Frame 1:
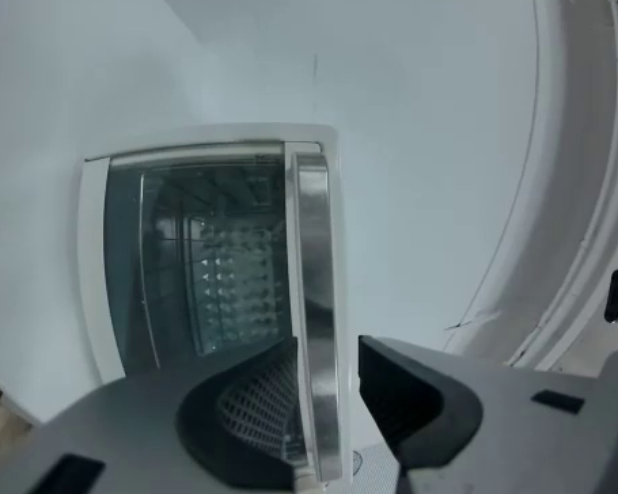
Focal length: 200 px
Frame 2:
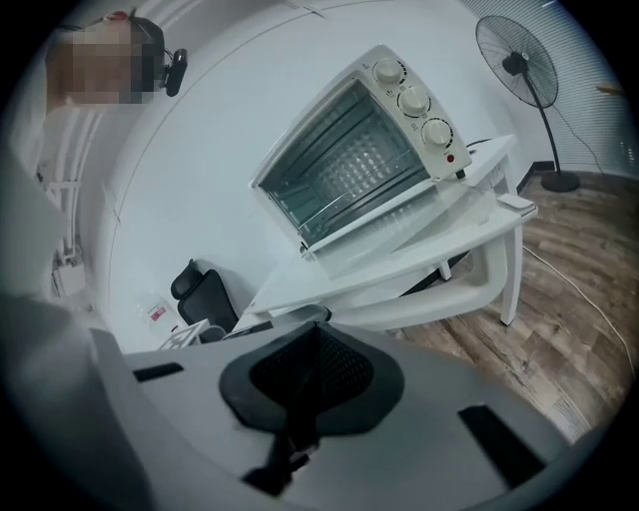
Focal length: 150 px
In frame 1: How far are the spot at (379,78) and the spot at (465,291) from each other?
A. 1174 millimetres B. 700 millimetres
A.
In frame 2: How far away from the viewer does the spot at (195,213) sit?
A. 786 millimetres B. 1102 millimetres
A.
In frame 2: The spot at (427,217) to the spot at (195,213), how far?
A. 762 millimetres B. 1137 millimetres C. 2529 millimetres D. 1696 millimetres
B.
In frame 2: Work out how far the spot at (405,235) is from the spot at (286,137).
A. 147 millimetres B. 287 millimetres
B.
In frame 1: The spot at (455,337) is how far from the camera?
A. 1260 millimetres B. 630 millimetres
A.
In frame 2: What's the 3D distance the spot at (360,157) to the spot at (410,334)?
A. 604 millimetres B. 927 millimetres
B.
